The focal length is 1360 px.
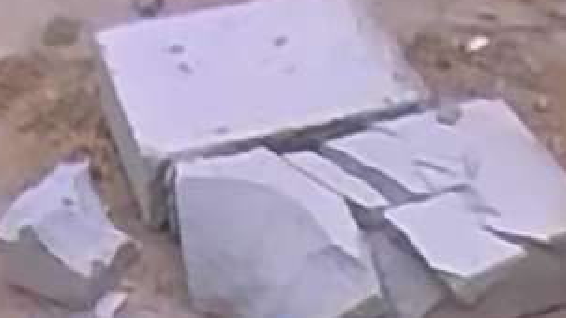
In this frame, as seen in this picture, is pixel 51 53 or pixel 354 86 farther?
pixel 51 53

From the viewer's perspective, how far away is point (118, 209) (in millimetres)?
1365

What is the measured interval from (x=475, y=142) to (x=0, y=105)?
0.501 metres

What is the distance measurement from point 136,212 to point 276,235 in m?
0.199

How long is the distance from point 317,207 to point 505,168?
17.5cm

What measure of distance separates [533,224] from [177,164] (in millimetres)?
313

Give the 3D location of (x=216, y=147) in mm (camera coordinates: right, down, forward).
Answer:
(-58, -10, 1202)

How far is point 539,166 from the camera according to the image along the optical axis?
1215 millimetres

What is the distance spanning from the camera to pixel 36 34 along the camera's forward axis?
1.472m

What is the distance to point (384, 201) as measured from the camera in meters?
1.163

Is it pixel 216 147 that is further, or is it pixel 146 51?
pixel 146 51

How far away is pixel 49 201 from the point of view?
48.01 inches

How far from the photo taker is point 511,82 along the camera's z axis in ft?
4.765

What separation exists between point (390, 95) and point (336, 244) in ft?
0.633

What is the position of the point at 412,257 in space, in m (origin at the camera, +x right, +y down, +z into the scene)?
(0.107, 0.082, 1.121)

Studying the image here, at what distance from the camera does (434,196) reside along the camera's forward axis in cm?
118.9

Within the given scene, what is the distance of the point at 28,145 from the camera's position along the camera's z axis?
133.0 cm

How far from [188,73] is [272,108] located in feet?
0.293

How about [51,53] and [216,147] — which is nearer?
[216,147]

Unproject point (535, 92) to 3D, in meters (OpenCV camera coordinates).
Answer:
(0.267, -0.071, 1.439)

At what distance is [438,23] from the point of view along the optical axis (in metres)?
1.538
